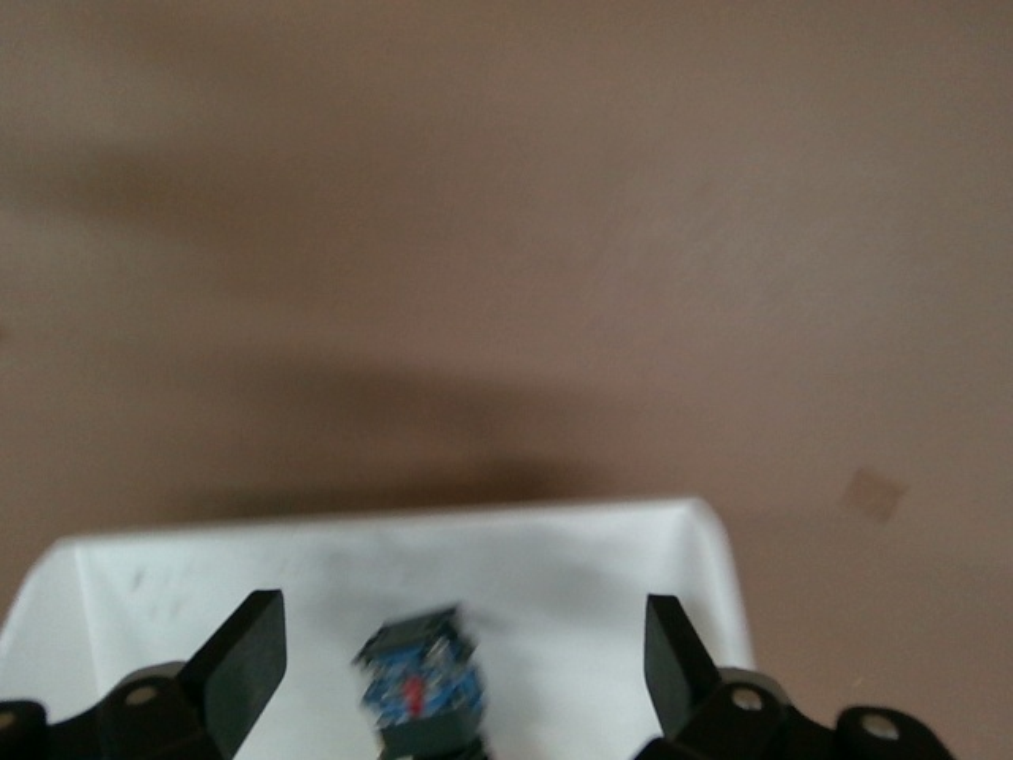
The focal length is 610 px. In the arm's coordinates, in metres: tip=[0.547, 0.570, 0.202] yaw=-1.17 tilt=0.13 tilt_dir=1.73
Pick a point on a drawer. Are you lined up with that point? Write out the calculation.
Drawer: at (600, 588)
Spot straight below the gripper: (505, 517)
Error right in the picture ≈ 0.037 m
Error up in the picture ≈ -0.028 m
Picture right, in the arm's axes = (cos(yaw), sin(yaw)) = (cos(-1.17), sin(-1.17)) = (0.390, -0.921)
Picture up, in the arm's axes = (-sin(yaw), cos(yaw)) = (0.921, 0.390)
Move = error right × picture right + error up × picture up = 0.037 × (0.390, -0.921) + (-0.028) × (0.921, 0.390) = (-0.011, -0.045) m
Target = tip + move = (0.547, 0.570) + (-0.011, -0.045) = (0.536, 0.525) m
Length of the move = √((-0.011)² + (-0.045)²) = 0.046 m
Lined up (within 0.02 m)? 0.046 ≥ 0.02, so no
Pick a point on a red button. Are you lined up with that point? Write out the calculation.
Red button: at (415, 694)
Spot straight below the gripper: (505, 517)
Error right in the picture ≈ -0.031 m
Error up in the picture ≈ -0.058 m
Picture right, in the arm's axes = (cos(yaw), sin(yaw)) = (cos(-1.17), sin(-1.17)) = (0.390, -0.921)
Picture up, in the arm's axes = (-sin(yaw), cos(yaw)) = (0.921, 0.390)
Move = error right × picture right + error up × picture up = -0.031 × (0.390, -0.921) + (-0.058) × (0.921, 0.390) = (-0.066, 0.006) m
Target = tip + move = (0.547, 0.570) + (-0.066, 0.006) = (0.481, 0.576) m
Length of the move = √((-0.066)² + 0.006²) = 0.066 m
Lined up (within 0.02 m)? 0.066 ≥ 0.02, so no
